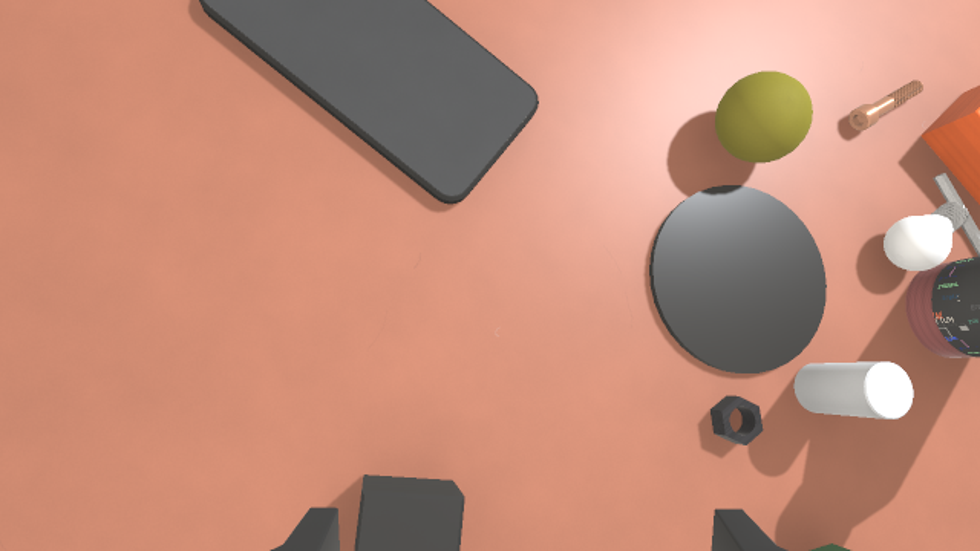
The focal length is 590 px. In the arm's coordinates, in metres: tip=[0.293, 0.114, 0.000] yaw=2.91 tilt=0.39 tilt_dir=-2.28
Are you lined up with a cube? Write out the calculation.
Cube: at (409, 515)
Where the gripper would land: (471, 473)
Error right in the picture ≈ -0.028 m
Error up in the picture ≈ -0.008 m
Picture right, in the arm's axes = (cos(yaw), sin(yaw)) = (cos(2.91), sin(2.91)) = (-0.973, 0.230)
Picture up, in the arm's axes = (-sin(yaw), cos(yaw)) = (-0.230, -0.973)
Move = error right × picture right + error up × picture up = -0.028 × (-0.973, 0.230) + (-0.008) × (-0.230, -0.973) = (0.029, 0.001) m
New position = tip + move = (0.293, 0.114) + (0.029, 0.001) = (0.322, 0.115) m
Length of the move = √(0.029² + 0.001²) = 0.029 m
Lined up (within 0.02 m)? 0.029 ≥ 0.02, so no
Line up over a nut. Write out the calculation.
Nut: at (748, 417)
Where the gripper would land: (471, 473)
Error right in the picture ≈ 0.129 m
Error up in the picture ≈ 0.022 m
Picture right, in the arm's axes = (cos(yaw), sin(yaw)) = (cos(2.91), sin(2.91)) = (-0.973, 0.230)
Picture up, in the arm's axes = (-sin(yaw), cos(yaw)) = (-0.230, -0.973)
Move = error right × picture right + error up × picture up = 0.129 × (-0.973, 0.230) + 0.022 × (-0.230, -0.973) = (-0.131, 0.008) m
New position = tip + move = (0.293, 0.114) + (-0.131, 0.008) = (0.162, 0.122) m
Length of the move = √((-0.131)² + 0.008²) = 0.131 m
Lined up before moving (within 0.02 m)? 0.131 ≥ 0.02, so no
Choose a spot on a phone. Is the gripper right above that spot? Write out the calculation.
Phone: at (392, 80)
Where the gripper would land: (471, 473)
Error right in the picture ≈ -0.039 m
Error up in the picture ≈ 0.173 m
Picture right, in the arm's axes = (cos(yaw), sin(yaw)) = (cos(2.91), sin(2.91)) = (-0.973, 0.230)
Picture up, in the arm's axes = (-sin(yaw), cos(yaw)) = (-0.230, -0.973)
Move = error right × picture right + error up × picture up = -0.039 × (-0.973, 0.230) + 0.173 × (-0.230, -0.973) = (-0.002, -0.177) m
New position = tip + move = (0.293, 0.114) + (-0.002, -0.177) = (0.291, -0.063) m
Length of the move = √((-0.002)² + (-0.177)²) = 0.177 m
Lined up (within 0.02 m)? 0.177 ≥ 0.02, so no
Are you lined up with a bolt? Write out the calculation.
Bolt: at (882, 106)
Where the gripper would land: (471, 473)
Error right in the picture ≈ 0.218 m
Error up in the picture ≈ 0.183 m
Picture right, in the arm's axes = (cos(yaw), sin(yaw)) = (cos(2.91), sin(2.91)) = (-0.973, 0.230)
Picture up, in the arm's axes = (-sin(yaw), cos(yaw)) = (-0.230, -0.973)
Move = error right × picture right + error up × picture up = 0.218 × (-0.973, 0.230) + 0.183 × (-0.230, -0.973) = (-0.254, -0.128) m
New position = tip + move = (0.293, 0.114) + (-0.254, -0.128) = (0.039, -0.014) m
Length of the move = √((-0.254)² + (-0.128)²) = 0.284 m
Lined up (within 0.02 m)? 0.284 ≥ 0.02, so no
